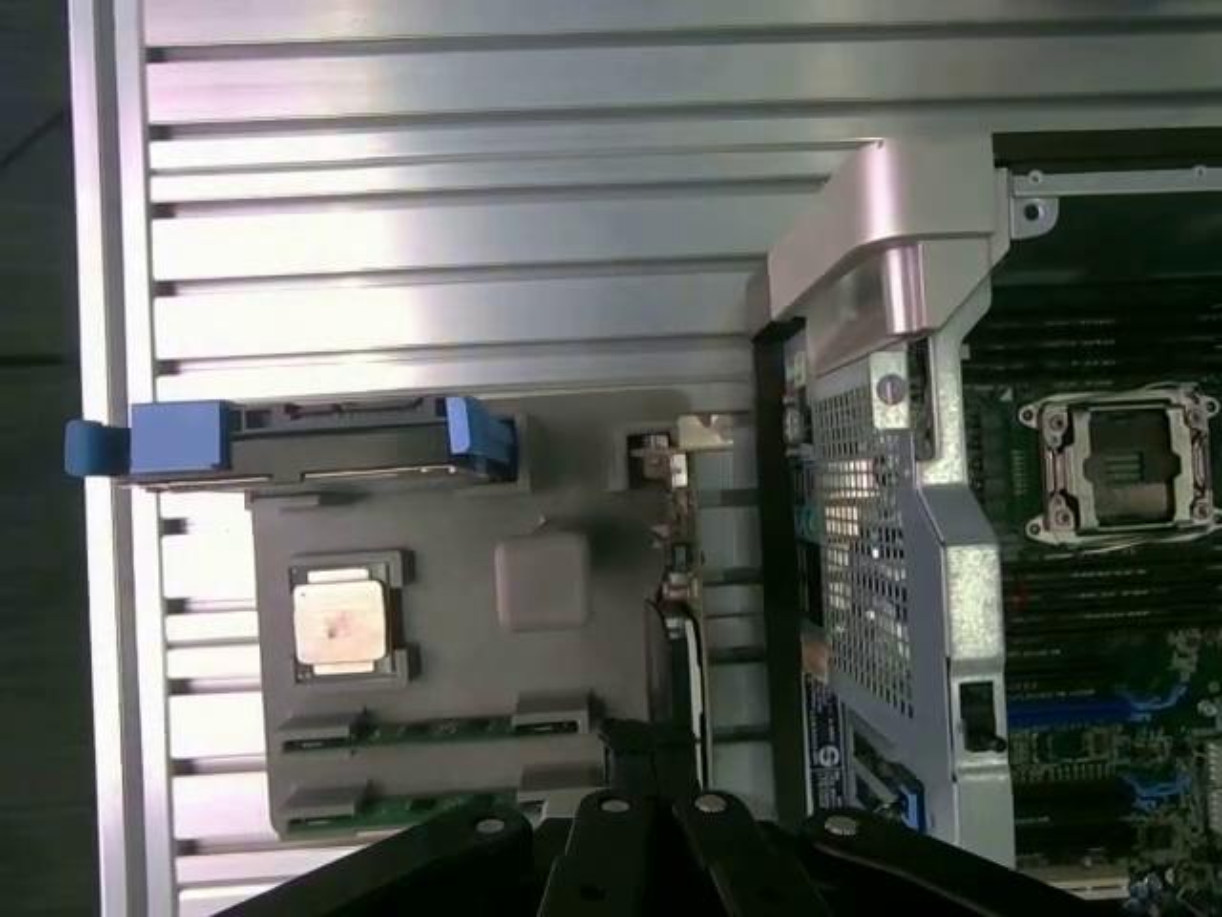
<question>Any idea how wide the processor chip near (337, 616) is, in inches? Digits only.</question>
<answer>1.7</answer>
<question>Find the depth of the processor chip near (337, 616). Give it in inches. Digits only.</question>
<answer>13.9</answer>
